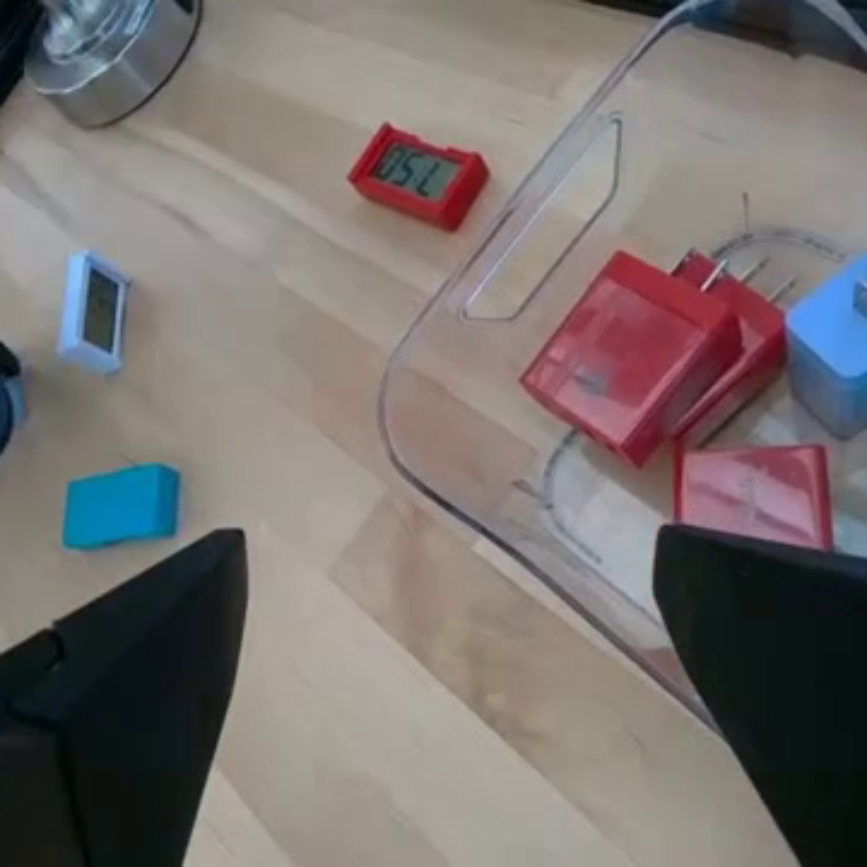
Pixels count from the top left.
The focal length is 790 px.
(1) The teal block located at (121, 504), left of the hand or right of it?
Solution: left
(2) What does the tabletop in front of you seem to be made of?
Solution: It seems to be made of light-coloured wood.
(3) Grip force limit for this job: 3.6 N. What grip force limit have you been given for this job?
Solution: 3.6 N
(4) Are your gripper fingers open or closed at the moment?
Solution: They are open, with a wide gap between them.
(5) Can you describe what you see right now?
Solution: A wooden tabletop holds small digital displays in red and white cases, a blue block, and a clear bin with red and blue plug-in chargers inside, all seen between two black gripper fingers.
